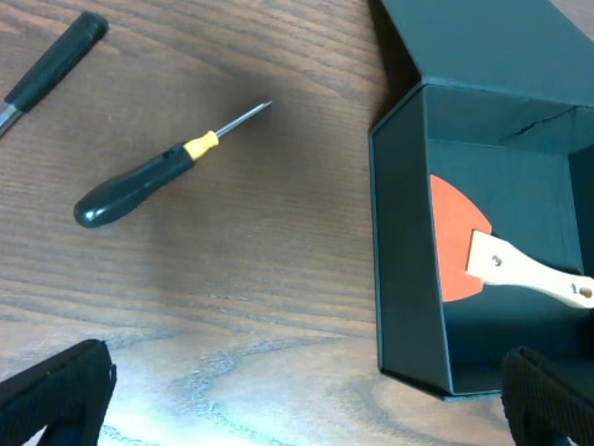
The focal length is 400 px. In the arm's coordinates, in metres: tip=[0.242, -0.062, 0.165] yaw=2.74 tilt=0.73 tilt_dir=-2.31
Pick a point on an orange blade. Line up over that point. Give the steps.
Orange blade: pixel (459, 217)
Going straight down, the gripper lands at: (230, 332)
Gap right in the picture ~ 0.168 m
Gap up in the picture ~ 0.086 m
Picture right, in the arm's axes = (cos(yaw), sin(yaw)) = (cos(2.74), sin(2.74)) = (-0.920, 0.391)
Picture up, in the arm's axes = (-sin(yaw), cos(yaw)) = (-0.391, -0.920)
Move = gap right * picture right + gap up * picture up = 0.168 * (-0.920, 0.391) + 0.086 * (-0.391, -0.920) = (-0.188, -0.013) m
Target = tip + move = (0.242, -0.062) + (-0.188, -0.013) = (0.054, -0.075) m
Length of the move = sqrt((-0.188)**2 + (-0.013)**2) = 0.188 m
Lined up before moving (within 0.02 m)? 0.188 >= 0.02, so no
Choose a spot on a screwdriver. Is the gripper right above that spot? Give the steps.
Screwdriver: pixel (121, 192)
Going straight down, the gripper lands at: (230, 332)
Gap right in the picture ~ -0.071 m
Gap up in the picture ~ 0.084 m
Picture right, in the arm's axes = (cos(yaw), sin(yaw)) = (cos(2.74), sin(2.74)) = (-0.920, 0.391)
Picture up, in the arm's axes = (-sin(yaw), cos(yaw)) = (-0.391, -0.920)
Move = gap right * picture right + gap up * picture up = -0.071 * (-0.920, 0.391) + 0.084 * (-0.391, -0.920) = (0.032, -0.105) m
Target = tip + move = (0.242, -0.062) + (0.032, -0.105) = (0.274, -0.167) m
Length of the move = sqrt(0.032**2 + (-0.105)**2) = 0.110 m
Lined up (within 0.02 m)? 0.110 >= 0.02, so no
